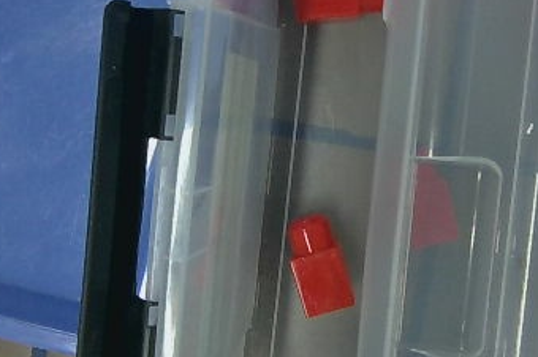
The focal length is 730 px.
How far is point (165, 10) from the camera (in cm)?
29.5
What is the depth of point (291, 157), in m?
0.460
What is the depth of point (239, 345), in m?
0.442
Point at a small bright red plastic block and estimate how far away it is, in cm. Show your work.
Location: (322, 278)
Edge pixels: (304, 217), (331, 311)
Size in the image = √((331 - 304)² + (311 - 217)²) = 98 px
Actual size ≈ 5.8 cm
Depth = focal length · actual size / size in the image = 730 · 5.8 / 98 = 43.2 cm
